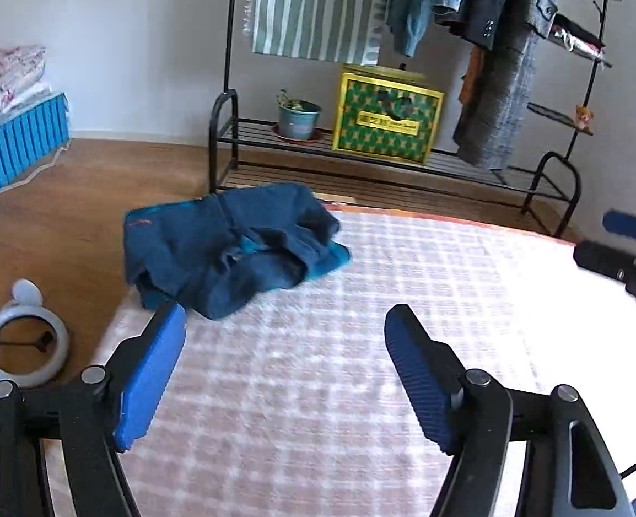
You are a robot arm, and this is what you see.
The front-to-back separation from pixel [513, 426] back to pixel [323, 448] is 0.260 m.
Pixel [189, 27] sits 1.094 m from the camera.
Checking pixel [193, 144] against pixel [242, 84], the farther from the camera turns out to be pixel [193, 144].
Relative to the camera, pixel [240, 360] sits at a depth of 0.399 m.
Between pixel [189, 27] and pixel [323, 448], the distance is 1.483 m.
